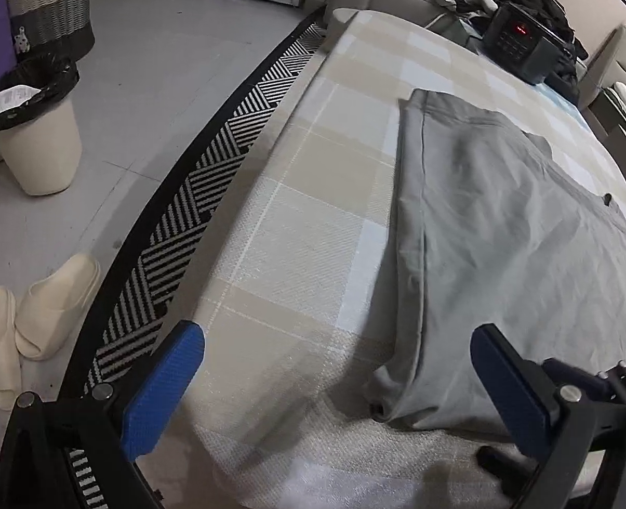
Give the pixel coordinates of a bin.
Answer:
[34,133]

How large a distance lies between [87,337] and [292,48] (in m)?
1.354

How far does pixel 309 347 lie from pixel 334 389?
2.5cm

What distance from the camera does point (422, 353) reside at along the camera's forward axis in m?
0.148

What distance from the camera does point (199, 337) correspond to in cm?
10.8

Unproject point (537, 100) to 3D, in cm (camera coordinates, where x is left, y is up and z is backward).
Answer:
(-51.2, 35.0, -53.9)

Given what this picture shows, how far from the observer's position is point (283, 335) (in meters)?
0.154

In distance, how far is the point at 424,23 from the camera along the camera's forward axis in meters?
1.271

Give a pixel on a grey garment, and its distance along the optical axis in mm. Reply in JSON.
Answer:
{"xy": [517, 237], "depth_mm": 222}

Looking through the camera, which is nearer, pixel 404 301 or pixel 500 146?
pixel 404 301

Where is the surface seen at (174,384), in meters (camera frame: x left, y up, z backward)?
(0.043, -0.040, -0.086)

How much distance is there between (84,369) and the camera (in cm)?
45.1

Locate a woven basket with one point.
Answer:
[54, 3]

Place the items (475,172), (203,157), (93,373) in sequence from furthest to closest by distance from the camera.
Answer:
1. (203,157)
2. (93,373)
3. (475,172)

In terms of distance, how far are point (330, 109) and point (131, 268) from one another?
0.523 m

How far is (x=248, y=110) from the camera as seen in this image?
91.3 cm

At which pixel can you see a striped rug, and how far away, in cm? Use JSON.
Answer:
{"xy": [220, 175], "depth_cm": 75.1}

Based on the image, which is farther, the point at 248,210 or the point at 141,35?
the point at 141,35

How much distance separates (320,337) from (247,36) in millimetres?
1553

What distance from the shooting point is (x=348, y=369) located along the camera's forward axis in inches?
6.07

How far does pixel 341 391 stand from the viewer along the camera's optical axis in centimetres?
14.8
